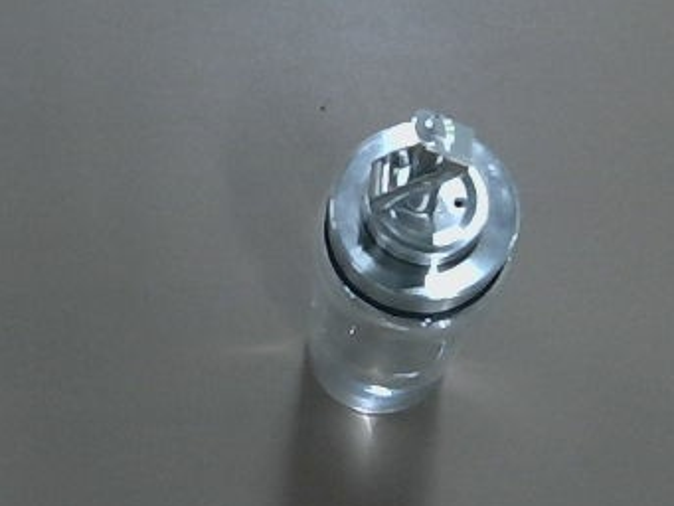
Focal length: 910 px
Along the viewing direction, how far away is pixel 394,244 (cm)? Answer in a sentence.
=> The camera is 23.7 cm from pixel 394,244.
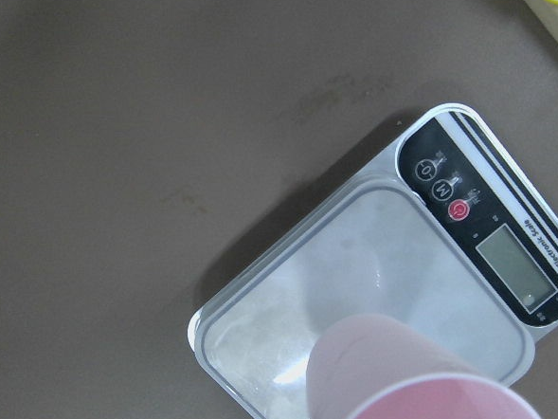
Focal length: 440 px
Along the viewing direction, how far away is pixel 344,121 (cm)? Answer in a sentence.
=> The camera is 25.0 cm from pixel 344,121.
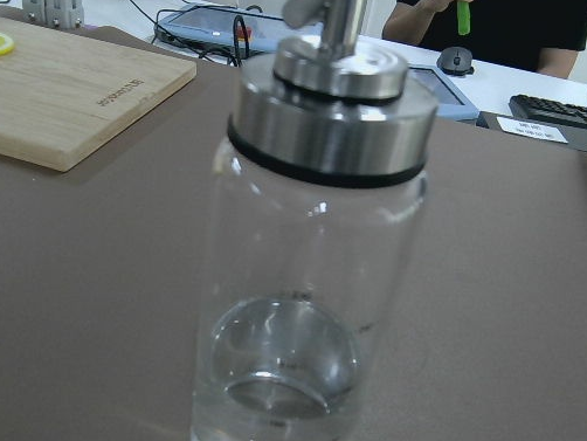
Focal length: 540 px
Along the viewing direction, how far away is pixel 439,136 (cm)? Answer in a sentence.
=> The camera is 54.9 cm from pixel 439,136.
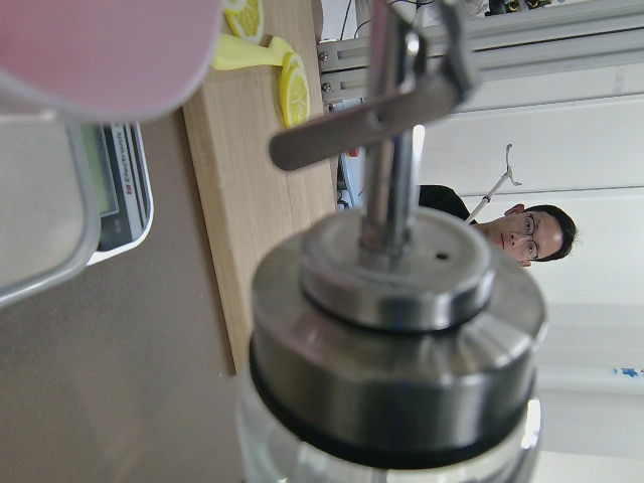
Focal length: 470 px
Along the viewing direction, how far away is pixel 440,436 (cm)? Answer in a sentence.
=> The camera is 14.8 cm from pixel 440,436.
